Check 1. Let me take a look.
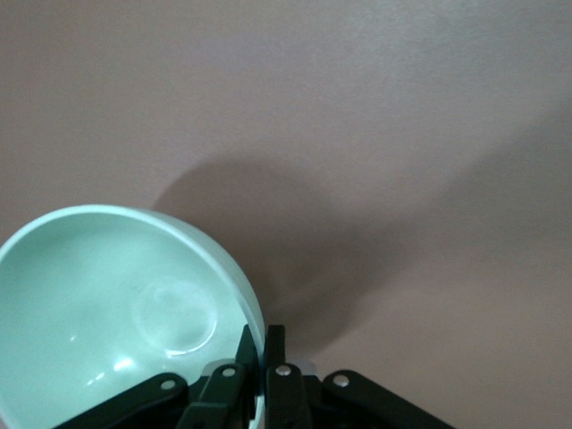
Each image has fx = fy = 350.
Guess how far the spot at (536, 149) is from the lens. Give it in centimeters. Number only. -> 17.3
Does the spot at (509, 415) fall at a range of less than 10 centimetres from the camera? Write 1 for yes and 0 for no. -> 0
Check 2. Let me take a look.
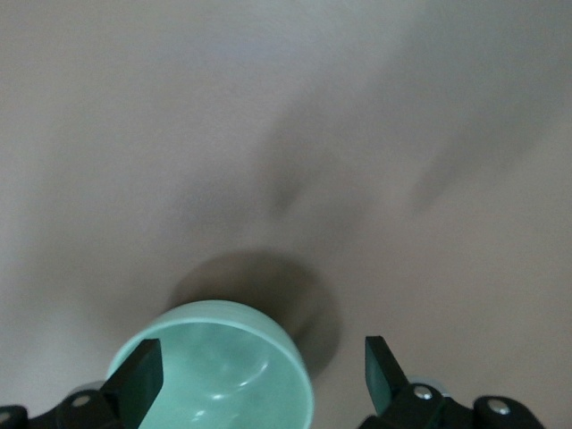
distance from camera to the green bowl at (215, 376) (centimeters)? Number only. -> 24.7
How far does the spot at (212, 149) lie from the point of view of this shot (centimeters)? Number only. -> 22.3
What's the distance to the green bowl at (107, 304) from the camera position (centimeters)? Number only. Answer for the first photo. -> 17.7
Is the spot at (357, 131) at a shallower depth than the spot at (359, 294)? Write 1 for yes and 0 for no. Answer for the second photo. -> 1
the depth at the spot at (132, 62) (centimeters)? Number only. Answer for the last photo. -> 20.5
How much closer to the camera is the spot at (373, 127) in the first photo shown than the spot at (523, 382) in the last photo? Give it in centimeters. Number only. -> 9.5
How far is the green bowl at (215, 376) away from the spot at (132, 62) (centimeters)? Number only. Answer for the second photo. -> 21.5
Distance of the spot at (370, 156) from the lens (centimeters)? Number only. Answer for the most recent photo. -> 22.2
